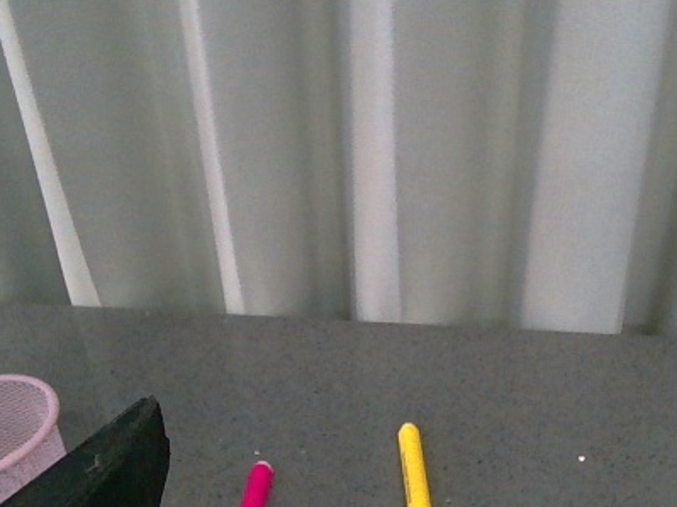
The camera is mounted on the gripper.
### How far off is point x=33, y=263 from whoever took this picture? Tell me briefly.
740 millimetres from the camera.

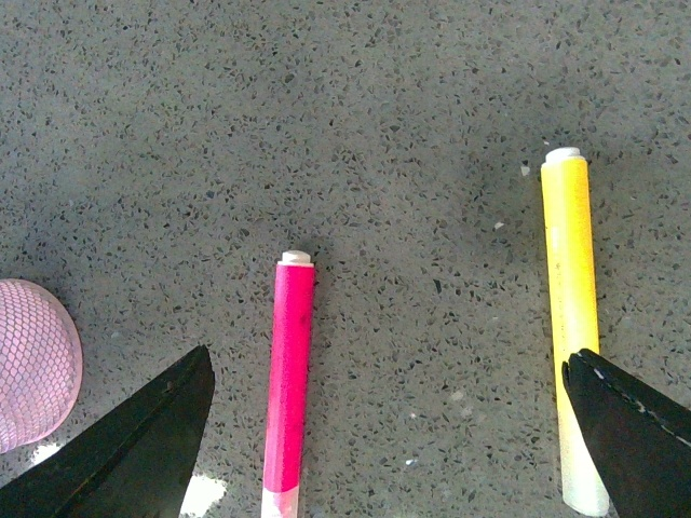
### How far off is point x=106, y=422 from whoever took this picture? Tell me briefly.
72 millimetres from the camera.

